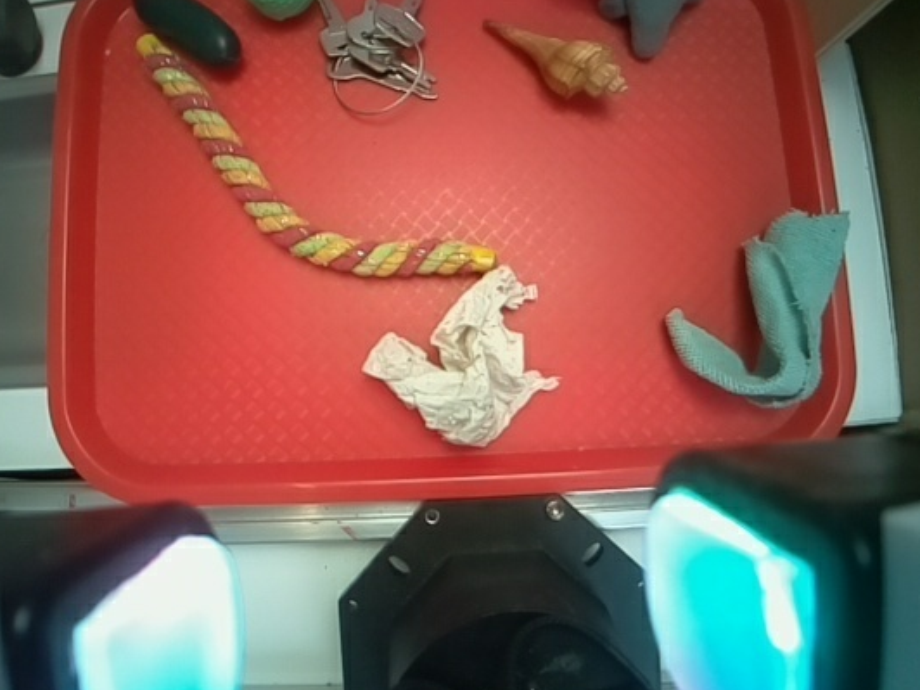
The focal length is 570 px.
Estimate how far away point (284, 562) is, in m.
0.316
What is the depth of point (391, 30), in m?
0.326
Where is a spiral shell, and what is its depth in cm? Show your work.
Location: (562, 61)
Edge pixels: (550, 88), (560, 39)
Apparent span = √((560 − 550)² + (88 − 39)²) = 50 px
Real span ≈ 2.7 cm
Distance = focal length × real span / apparent span = 570 × 2.7 / 50 = 30.8 cm
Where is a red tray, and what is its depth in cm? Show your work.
Location: (149, 429)
Edge pixels: (53, 234), (833, 191)
Apparent span = √((833 − 53)² + (234 − 191)²) = 781 px
Real span ≈ 43.9 cm
Distance = focal length × real span / apparent span = 570 × 43.9 / 781 = 32.0 cm
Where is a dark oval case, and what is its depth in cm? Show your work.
Location: (185, 19)
Edge pixels: (176, 45), (199, 4)
Apparent span = √((199 − 176)² + (45 − 4)²) = 47 px
Real span ≈ 2.7 cm
Distance = focal length × real span / apparent span = 570 × 2.7 / 47 = 32.7 cm
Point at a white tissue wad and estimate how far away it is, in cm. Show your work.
Location: (467, 364)
Edge pixels: (442, 320), (520, 411)
Apparent span = √((520 − 442)² + (411 − 320)²) = 120 px
Real span ≈ 6.5 cm
Distance = focal length × real span / apparent span = 570 × 6.5 / 120 = 30.9 cm
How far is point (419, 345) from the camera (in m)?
0.318
